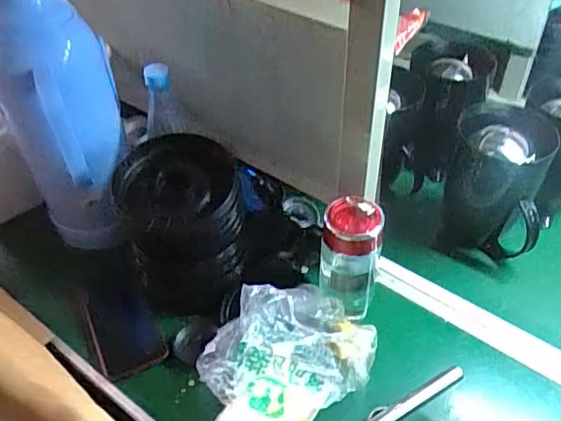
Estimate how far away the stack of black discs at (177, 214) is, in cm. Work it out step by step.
Endpoints: (177, 133), (177, 316)
Real size ≈ 22.6 cm
Size in the image = 316 − 133 = 183 px
Focal length ≈ 540 px
Distance from the camera = focal length × real size / size in the image = 540 × 22.6 / 183 = 66.7 cm
